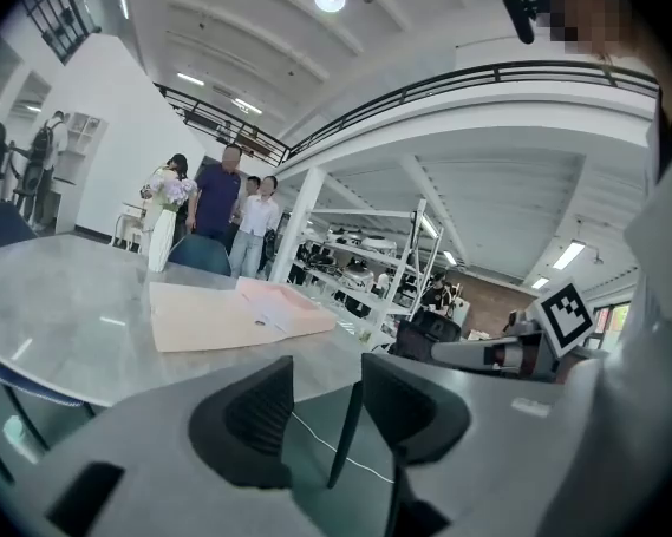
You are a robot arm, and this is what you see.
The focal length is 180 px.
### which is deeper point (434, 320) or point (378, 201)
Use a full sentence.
From the camera's viewpoint, the farther of point (434, 320) and point (378, 201) is point (378, 201).

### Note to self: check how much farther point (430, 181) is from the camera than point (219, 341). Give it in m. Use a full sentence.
Relative to point (219, 341), point (430, 181) is further back by 2.124 m.

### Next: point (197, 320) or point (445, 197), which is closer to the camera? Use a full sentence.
Of point (197, 320) and point (445, 197), the camera is closer to point (197, 320).

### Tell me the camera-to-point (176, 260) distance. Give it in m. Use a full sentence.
Seen from the camera, point (176, 260) lies at a depth of 0.910 m.

